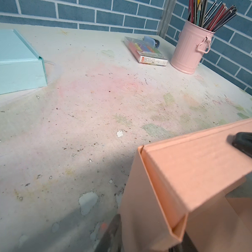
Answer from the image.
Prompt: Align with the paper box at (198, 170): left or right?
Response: right

